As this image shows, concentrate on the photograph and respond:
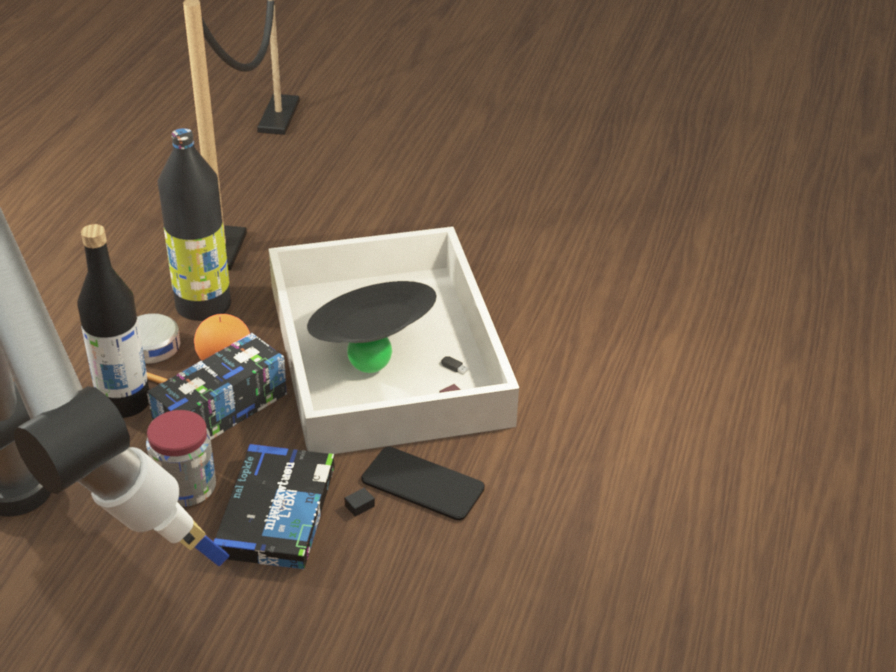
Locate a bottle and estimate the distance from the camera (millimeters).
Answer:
(193,231), 1972 millimeters

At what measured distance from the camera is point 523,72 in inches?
107.05

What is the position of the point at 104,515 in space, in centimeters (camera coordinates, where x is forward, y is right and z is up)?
(176.2, -45.6, -23.8)

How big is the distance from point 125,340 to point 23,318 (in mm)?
563

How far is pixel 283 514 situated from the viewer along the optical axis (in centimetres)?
173.3

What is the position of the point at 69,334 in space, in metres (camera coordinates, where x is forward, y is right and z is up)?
(2.048, -0.582, 0.002)

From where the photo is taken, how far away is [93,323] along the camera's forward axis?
1797mm

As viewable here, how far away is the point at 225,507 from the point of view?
5.832 ft

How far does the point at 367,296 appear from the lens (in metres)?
2.04

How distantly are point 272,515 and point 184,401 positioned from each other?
0.22 metres

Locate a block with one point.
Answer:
(359,502)

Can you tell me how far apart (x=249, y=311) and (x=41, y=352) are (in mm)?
856

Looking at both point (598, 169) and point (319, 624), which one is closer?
point (319, 624)

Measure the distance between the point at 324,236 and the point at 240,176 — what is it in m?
0.24

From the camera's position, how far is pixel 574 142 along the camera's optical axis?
2.51m

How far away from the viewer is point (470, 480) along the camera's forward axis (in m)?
1.81

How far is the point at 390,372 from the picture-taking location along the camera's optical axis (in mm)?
1989

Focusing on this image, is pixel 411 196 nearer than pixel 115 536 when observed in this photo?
No
